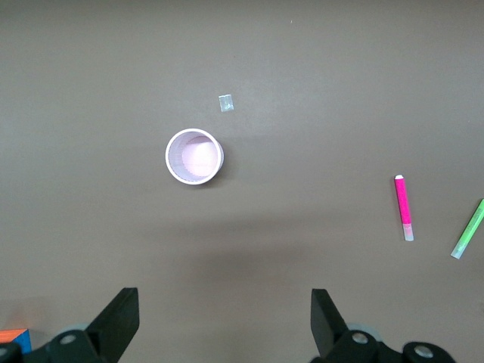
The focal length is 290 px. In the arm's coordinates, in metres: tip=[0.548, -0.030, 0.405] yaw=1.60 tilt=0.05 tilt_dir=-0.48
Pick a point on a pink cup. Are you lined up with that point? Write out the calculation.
Pink cup: at (194, 156)
Spot straight below the gripper: (243, 190)
Gap right in the image ≈ -0.090 m
Gap up in the image ≈ 0.067 m
Image right, in the arm's axes = (cos(yaw), sin(yaw)) = (cos(1.60), sin(1.60)) = (-0.029, 1.000)
Image up, in the arm's axes = (-sin(yaw), cos(yaw)) = (-1.000, -0.029)
Move = gap right × image right + gap up × image up = -0.090 × (-0.029, 1.000) + 0.067 × (-1.000, -0.029) = (-0.064, -0.092) m
New position = tip + move = (0.548, -0.030) + (-0.064, -0.092) = (0.484, -0.122) m
Distance to move = √((-0.064)² + (-0.092)²) = 0.112 m
Lined up (within 0.02 m)? 0.112 ≥ 0.02, so no
